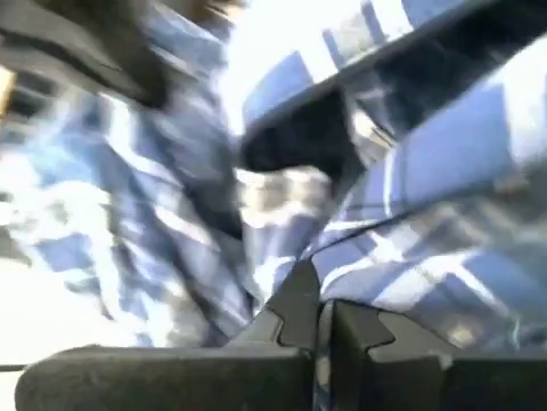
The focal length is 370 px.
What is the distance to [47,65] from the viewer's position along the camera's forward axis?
0.523 feet

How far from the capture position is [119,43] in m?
0.153

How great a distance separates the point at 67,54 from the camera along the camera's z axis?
154 mm

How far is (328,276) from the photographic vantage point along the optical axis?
8.7 centimetres

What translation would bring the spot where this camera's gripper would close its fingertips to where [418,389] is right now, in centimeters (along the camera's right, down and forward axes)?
(0.4, 0.2, -6.5)

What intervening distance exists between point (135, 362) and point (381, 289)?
0.056m

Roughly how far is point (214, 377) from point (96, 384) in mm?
11

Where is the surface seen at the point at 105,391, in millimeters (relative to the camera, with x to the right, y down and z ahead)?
(-16, 17, 35)

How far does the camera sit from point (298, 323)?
0.212 feet

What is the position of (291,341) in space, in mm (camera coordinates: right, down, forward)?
(3, 22, 59)

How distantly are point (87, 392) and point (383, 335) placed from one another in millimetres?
45

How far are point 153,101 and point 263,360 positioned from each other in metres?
0.158

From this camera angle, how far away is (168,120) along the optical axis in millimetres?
183

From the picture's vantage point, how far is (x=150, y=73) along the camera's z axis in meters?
0.165

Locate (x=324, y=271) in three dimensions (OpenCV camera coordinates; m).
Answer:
(0.013, 0.016, 0.091)

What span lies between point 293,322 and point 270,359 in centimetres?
3.2

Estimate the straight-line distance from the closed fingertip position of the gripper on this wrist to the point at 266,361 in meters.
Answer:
0.077

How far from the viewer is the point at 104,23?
0.486 ft

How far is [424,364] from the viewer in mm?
42
